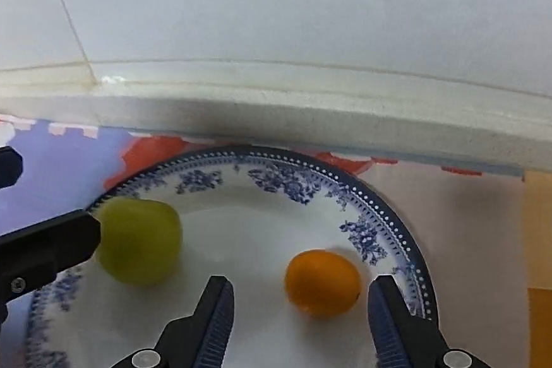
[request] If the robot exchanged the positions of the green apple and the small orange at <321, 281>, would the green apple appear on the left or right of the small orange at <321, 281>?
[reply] right
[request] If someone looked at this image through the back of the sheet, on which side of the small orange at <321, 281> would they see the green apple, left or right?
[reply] right
